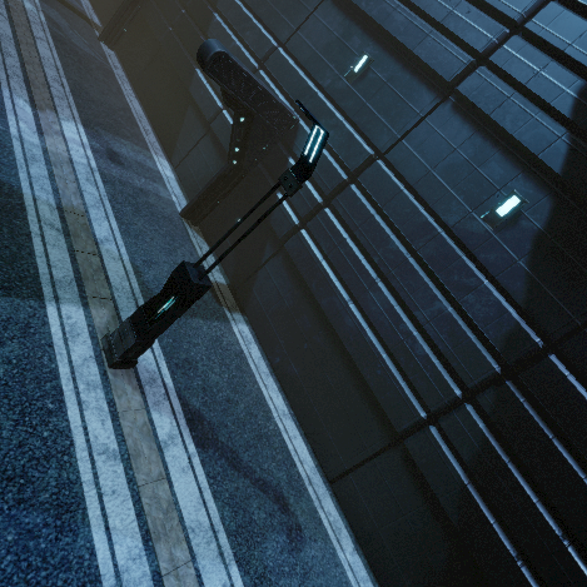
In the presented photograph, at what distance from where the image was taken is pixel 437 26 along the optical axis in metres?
9.99

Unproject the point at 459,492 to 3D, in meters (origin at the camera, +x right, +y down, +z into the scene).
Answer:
(3.37, 3.99, 8.46)

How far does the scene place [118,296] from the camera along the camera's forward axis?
8.79 metres

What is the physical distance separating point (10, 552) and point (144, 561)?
1781 millimetres

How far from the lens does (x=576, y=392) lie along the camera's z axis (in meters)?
7.61

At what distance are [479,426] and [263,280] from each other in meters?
6.75

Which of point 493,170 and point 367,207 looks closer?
point 493,170

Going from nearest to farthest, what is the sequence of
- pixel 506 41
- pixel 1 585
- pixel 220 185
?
pixel 1 585, pixel 506 41, pixel 220 185

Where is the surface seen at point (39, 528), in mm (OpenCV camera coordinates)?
(-3169, 2905, 5235)

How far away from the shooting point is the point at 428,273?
31.2 feet

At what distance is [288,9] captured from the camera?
13.1 m

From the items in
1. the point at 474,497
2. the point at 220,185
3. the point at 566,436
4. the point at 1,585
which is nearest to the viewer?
the point at 1,585

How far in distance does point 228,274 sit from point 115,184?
14.0ft

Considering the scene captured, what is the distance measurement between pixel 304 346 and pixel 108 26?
709 inches

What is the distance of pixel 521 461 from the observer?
7976mm

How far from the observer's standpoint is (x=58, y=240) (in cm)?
842

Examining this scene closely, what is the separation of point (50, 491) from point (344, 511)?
6.71 m

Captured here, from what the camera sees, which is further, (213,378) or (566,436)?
(213,378)

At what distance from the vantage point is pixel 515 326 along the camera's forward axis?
825cm

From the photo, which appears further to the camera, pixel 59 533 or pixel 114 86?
pixel 114 86

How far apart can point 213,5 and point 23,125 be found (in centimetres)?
966

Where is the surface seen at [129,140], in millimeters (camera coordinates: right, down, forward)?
(-5868, -5494, 13914)

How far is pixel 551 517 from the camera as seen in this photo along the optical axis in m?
7.69
